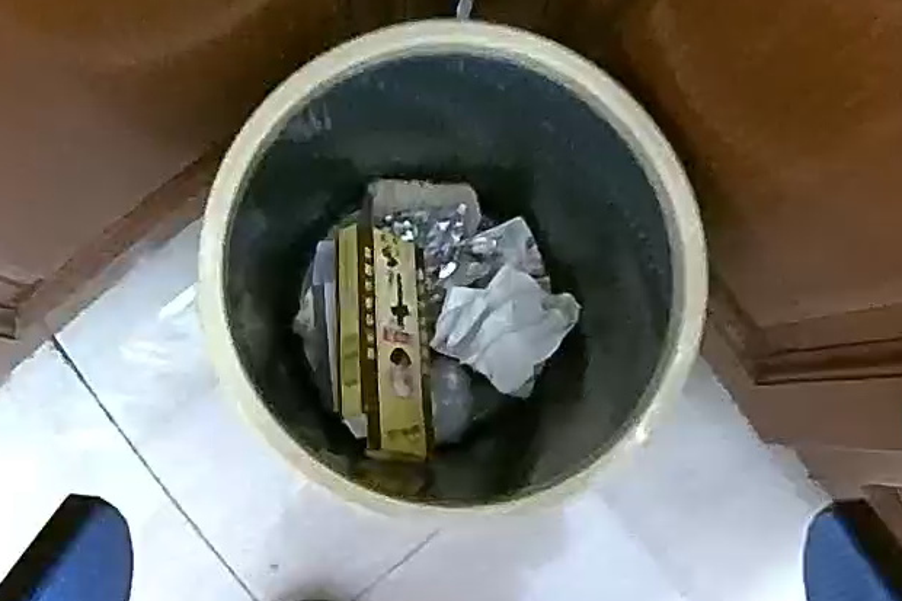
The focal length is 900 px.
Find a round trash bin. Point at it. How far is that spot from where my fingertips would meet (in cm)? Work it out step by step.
Where the fingertips would meet: at (472, 490), depth ≈ 13.1 cm
Round trash bin: at (499, 108), depth ≈ 51.4 cm
Forward = object depth − fingertip depth = 51.4 − 13.1 = 38.3 cm
Right of the fingertips ≈ 1.5 cm
Down from the fingertips ≈ -11.9 cm
Straight-line distance = √(forward² + right² + down²) = √(38.3² + 1.5² + (-11.9)²) = 40.1 cm
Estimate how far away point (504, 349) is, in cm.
60.9
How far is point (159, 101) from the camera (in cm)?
41.3
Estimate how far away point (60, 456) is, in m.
0.60
